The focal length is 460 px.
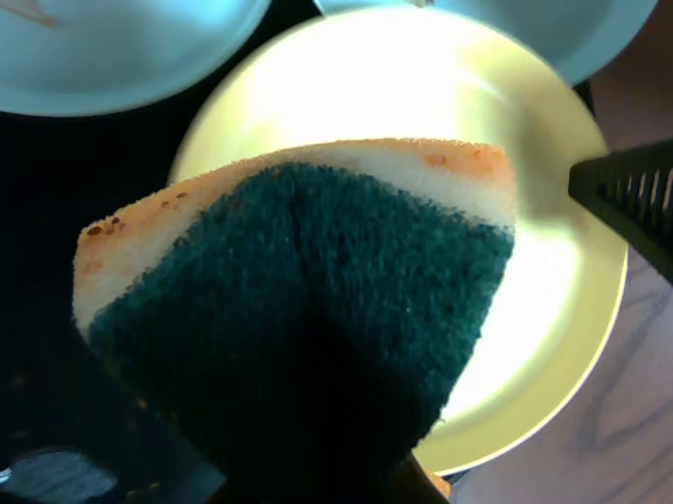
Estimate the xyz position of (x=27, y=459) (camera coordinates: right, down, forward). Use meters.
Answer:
(-0.118, 0.080, 0.169)

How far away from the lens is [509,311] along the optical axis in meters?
0.212

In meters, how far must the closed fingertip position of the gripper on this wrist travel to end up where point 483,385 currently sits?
0.138

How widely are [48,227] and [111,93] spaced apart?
2.34 inches

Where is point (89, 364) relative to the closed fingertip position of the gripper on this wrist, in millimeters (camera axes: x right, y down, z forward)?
(-96, 11, 84)

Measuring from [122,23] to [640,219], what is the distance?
0.215m

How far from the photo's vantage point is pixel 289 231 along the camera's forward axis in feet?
0.202

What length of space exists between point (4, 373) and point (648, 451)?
32.4 centimetres

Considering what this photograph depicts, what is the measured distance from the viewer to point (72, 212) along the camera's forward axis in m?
0.182

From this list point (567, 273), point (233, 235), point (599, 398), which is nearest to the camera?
point (233, 235)

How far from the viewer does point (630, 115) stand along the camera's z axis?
0.276 m

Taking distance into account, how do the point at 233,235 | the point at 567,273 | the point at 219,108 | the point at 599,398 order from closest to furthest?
the point at 233,235 < the point at 219,108 < the point at 567,273 < the point at 599,398

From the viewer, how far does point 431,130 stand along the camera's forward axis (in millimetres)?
191

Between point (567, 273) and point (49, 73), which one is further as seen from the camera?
point (567, 273)

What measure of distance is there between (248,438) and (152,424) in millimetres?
147

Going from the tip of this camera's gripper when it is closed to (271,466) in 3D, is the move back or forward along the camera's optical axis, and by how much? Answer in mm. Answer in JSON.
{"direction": "back", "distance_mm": 35}

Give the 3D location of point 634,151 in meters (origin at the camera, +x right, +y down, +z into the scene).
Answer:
(0.106, -0.036, 0.163)

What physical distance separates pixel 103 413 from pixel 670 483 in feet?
0.997

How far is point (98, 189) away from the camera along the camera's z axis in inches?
7.29

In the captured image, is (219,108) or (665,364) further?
(665,364)

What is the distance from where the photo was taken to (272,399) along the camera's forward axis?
0.202 ft

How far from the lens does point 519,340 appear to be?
0.212 metres

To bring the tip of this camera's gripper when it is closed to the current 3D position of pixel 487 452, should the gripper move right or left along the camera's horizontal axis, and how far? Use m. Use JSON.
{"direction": "right", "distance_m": 0.067}

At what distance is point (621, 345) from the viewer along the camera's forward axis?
259mm

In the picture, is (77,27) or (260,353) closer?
(260,353)

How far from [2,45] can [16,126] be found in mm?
30

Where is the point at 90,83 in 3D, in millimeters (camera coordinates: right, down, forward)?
(-96, -66, 174)
